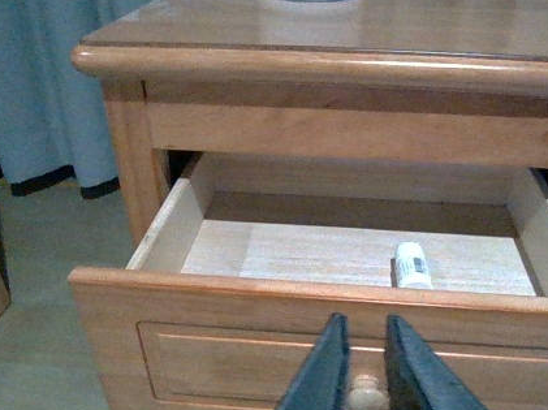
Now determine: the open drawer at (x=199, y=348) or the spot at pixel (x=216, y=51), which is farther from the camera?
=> The spot at pixel (x=216, y=51)
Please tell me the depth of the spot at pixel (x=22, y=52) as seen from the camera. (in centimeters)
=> 100.3 centimeters
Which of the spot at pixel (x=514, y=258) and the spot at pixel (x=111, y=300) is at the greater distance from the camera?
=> The spot at pixel (x=514, y=258)
